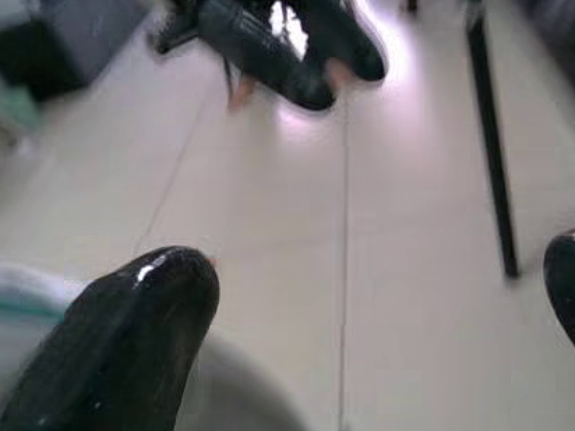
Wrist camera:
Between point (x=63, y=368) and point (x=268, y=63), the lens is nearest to point (x=63, y=368).
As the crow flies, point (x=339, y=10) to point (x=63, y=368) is 7.9 in.
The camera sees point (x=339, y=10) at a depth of 9.1 in.
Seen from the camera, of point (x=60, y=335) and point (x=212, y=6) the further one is point (x=212, y=6).
